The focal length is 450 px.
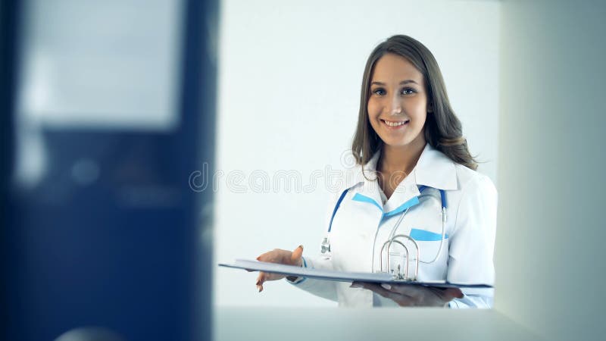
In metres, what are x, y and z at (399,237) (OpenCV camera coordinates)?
(0.28, 0.19, 1.28)

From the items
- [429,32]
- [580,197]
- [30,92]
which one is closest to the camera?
[30,92]

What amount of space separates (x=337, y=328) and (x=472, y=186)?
56 centimetres

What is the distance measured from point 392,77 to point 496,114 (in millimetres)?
302

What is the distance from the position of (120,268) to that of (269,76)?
746 millimetres

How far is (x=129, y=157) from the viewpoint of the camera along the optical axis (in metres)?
0.55

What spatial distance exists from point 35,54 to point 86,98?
8 centimetres

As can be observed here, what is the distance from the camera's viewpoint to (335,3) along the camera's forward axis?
1.18m

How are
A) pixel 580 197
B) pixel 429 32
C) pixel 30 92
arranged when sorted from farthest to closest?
pixel 429 32 → pixel 580 197 → pixel 30 92

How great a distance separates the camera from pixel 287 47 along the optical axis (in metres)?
1.21

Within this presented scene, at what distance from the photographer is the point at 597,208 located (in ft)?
3.03

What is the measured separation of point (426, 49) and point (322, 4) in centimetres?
31

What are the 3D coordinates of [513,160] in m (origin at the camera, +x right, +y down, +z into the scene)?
(0.55, -0.03, 1.18)

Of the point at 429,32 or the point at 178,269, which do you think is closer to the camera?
the point at 178,269

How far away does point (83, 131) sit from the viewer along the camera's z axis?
55cm

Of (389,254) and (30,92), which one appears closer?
(30,92)

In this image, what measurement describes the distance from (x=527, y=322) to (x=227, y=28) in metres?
1.06

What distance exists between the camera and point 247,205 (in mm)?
1132

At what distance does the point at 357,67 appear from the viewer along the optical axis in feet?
4.08

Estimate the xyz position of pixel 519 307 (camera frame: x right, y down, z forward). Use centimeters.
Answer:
(56, 35, 115)

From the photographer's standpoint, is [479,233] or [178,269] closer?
[178,269]

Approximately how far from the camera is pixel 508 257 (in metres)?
1.19

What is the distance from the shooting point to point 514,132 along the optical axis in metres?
1.18
